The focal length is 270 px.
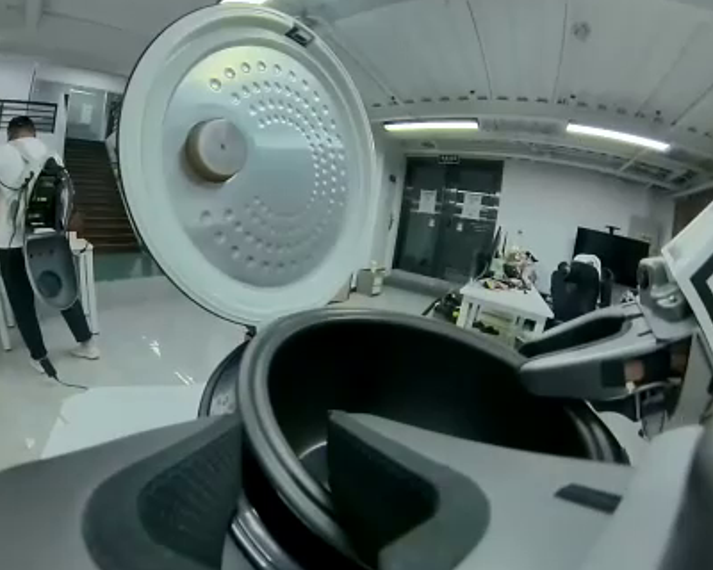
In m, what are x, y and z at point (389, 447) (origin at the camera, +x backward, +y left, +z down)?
(-0.081, -0.013, 0.052)

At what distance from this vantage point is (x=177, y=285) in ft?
0.438

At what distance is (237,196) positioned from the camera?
0.578ft

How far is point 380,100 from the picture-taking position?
3.400 meters

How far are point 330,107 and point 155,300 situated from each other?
3089mm

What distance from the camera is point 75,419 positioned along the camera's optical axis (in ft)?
0.751

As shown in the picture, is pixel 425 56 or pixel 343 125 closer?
pixel 343 125

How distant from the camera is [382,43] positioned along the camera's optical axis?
7.005ft

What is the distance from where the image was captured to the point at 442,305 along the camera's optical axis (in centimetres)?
303.4

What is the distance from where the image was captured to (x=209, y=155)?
14.3 centimetres

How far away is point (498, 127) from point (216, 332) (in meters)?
4.567

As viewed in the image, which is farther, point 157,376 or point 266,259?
point 157,376

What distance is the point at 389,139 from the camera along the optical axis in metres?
4.455

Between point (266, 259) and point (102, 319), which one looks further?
point (102, 319)

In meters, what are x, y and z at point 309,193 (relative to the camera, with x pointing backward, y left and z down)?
(-0.242, 0.042, -0.087)

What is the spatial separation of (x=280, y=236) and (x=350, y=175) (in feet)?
0.391

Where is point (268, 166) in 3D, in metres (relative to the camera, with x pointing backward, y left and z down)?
(-0.196, 0.067, -0.096)

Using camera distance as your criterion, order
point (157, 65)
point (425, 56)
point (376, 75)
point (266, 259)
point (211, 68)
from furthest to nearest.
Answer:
1. point (376, 75)
2. point (425, 56)
3. point (266, 259)
4. point (211, 68)
5. point (157, 65)

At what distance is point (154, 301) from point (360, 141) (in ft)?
9.913

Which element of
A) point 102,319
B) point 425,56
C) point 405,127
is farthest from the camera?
point 405,127

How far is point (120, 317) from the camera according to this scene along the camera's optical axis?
1.863 meters

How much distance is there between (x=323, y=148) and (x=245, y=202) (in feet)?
0.356

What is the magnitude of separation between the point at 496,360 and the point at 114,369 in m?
2.051
